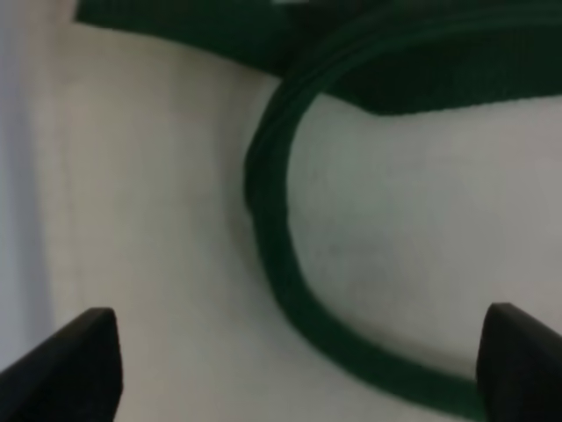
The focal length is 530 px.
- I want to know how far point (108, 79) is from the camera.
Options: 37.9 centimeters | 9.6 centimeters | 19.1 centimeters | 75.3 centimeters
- 19.1 centimeters
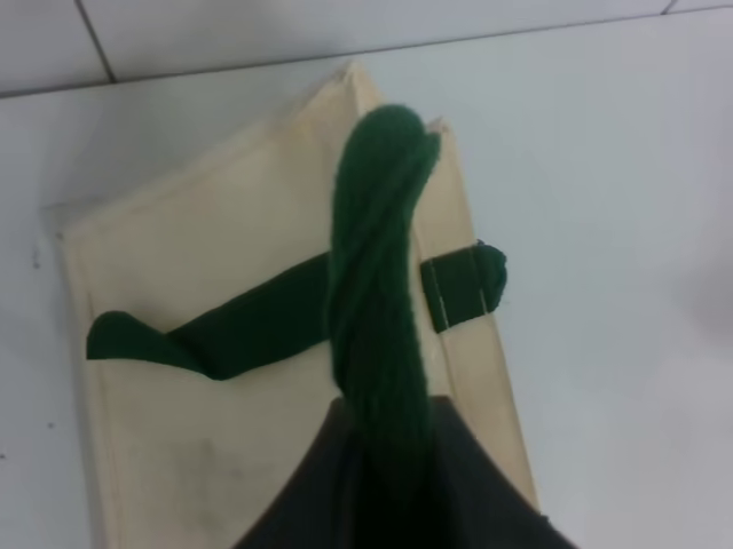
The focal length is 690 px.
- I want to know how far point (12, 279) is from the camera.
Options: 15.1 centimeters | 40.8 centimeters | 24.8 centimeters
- 40.8 centimeters
